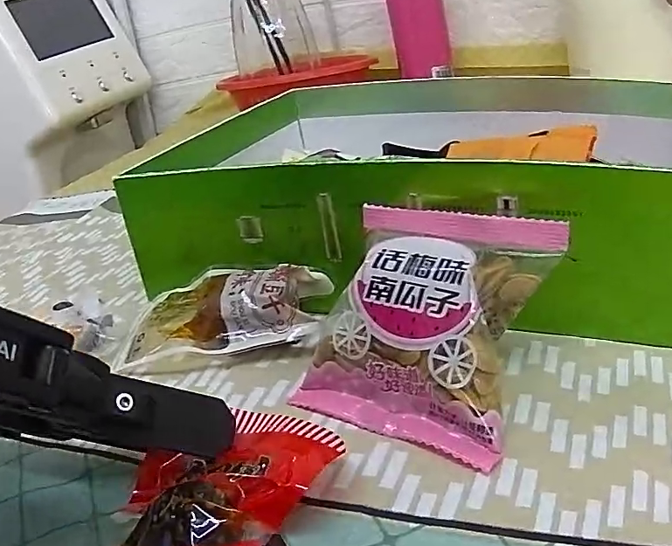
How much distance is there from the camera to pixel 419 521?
171mm

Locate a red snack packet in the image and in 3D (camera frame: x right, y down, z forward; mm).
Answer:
[212,518], at (-27, 55, 136)

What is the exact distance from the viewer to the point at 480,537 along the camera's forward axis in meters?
0.162

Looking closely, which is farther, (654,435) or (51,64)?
(51,64)

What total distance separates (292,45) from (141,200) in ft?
1.504

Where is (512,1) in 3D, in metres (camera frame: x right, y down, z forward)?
(0.220, -0.329, 0.718)

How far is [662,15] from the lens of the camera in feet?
1.850

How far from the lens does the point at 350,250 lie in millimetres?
268

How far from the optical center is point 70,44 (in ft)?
2.518

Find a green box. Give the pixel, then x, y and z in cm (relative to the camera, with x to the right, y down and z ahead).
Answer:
[635,264], at (11.0, -0.7, 22.2)

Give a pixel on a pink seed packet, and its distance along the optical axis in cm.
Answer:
(422, 342), 19.8 cm

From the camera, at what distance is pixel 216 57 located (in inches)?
34.36

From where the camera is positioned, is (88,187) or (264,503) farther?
(88,187)

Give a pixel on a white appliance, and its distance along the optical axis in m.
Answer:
(3, 54), 0.686 m

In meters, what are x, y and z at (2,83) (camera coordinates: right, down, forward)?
(-0.394, -0.250, 0.705)

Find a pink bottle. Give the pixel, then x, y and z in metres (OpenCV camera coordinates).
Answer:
[413,7], at (0.094, -0.295, 0.679)

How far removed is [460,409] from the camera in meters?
0.194

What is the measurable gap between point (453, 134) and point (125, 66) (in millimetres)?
581

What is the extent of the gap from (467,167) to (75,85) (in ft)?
2.197

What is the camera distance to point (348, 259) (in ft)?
0.890

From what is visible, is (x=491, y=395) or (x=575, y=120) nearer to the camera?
(x=491, y=395)

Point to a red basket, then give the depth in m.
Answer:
(300, 73), 0.662 m

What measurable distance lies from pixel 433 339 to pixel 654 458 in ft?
0.260
